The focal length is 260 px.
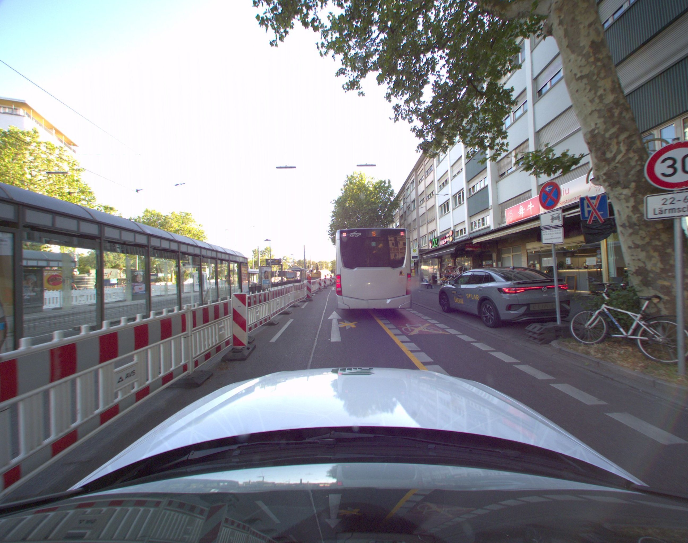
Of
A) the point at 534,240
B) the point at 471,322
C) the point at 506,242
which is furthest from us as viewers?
the point at 506,242

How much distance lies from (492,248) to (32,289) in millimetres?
20264

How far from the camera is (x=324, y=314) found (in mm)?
9753

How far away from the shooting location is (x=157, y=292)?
76.0 feet

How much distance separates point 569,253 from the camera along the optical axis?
42.5 ft

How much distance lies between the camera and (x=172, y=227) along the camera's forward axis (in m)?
55.7

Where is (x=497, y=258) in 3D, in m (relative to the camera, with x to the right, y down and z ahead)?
(9.95, -0.75, 17.21)

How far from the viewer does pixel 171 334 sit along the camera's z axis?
334 cm

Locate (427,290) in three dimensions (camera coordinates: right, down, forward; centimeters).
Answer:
(590, 153, 1926)

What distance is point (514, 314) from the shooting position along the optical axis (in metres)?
6.22

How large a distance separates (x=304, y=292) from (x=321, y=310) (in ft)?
14.1

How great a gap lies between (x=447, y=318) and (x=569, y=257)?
7.97 meters

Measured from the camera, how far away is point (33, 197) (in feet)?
14.2

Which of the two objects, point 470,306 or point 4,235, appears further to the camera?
point 470,306

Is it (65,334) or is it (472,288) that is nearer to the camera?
(65,334)

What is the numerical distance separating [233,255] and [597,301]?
1295 cm

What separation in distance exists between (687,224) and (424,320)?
1219cm

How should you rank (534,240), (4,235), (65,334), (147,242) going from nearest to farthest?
(65,334) → (4,235) → (147,242) → (534,240)

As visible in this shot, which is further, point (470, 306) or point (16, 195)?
point (470, 306)

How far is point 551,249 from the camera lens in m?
14.6

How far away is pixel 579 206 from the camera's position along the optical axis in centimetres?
663

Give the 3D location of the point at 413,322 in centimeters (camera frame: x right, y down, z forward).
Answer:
(197, 160, 791)

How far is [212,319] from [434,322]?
6040 millimetres
